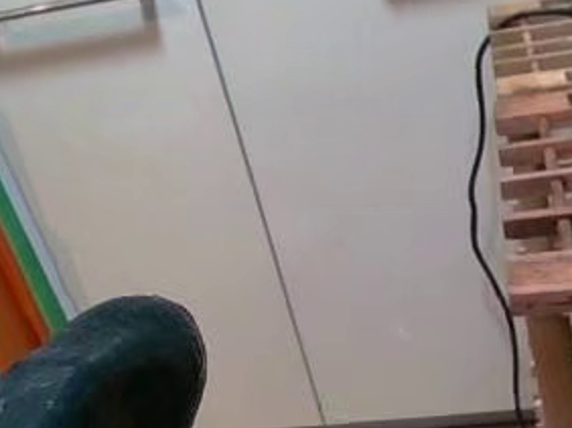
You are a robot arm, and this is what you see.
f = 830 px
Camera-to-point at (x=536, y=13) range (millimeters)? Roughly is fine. About 746 mm.
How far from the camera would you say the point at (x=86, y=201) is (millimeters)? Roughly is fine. About 997 mm.
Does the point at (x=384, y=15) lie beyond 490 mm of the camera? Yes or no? Yes.
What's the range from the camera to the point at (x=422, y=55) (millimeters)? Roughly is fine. About 835 mm.
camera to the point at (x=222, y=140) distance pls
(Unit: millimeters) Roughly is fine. About 926 mm.
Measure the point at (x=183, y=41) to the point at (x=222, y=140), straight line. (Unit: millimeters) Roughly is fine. About 113 mm.
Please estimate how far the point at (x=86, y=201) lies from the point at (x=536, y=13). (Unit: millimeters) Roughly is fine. About 552 mm.
